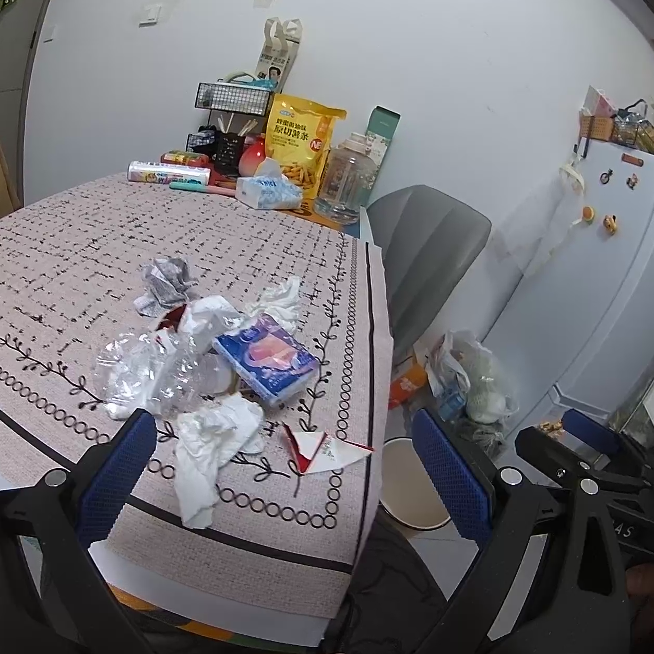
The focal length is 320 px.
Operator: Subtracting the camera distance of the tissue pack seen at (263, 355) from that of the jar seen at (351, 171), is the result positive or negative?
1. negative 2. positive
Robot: 2
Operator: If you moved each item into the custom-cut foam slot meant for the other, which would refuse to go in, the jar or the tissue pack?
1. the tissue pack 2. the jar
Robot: 2
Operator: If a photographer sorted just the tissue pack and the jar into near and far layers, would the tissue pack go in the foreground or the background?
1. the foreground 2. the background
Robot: 1
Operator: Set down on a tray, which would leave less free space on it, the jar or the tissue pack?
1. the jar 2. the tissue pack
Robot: 1
